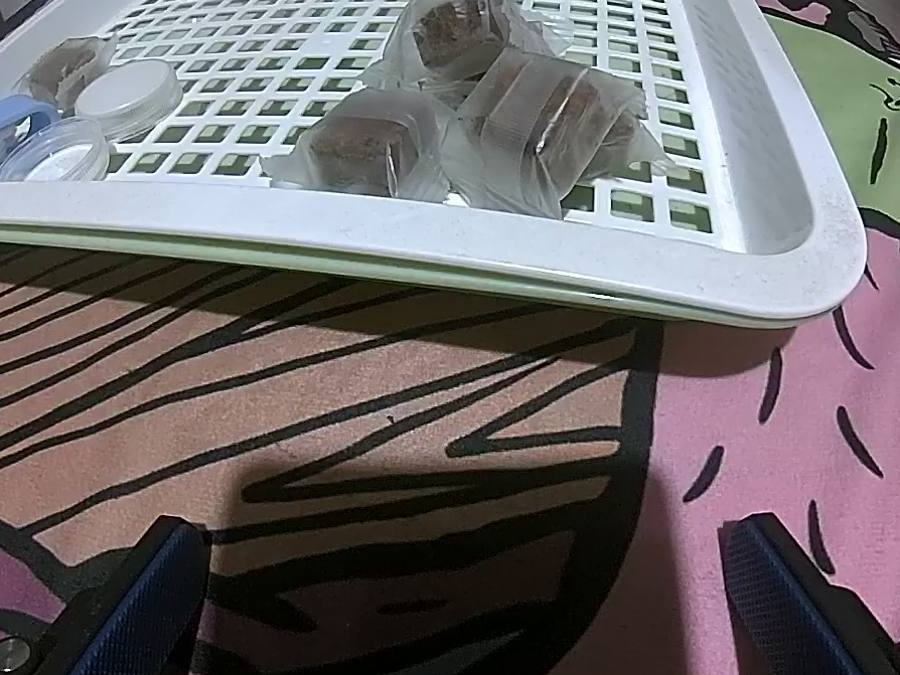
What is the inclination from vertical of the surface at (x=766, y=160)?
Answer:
13 deg
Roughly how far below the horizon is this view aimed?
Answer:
53 deg
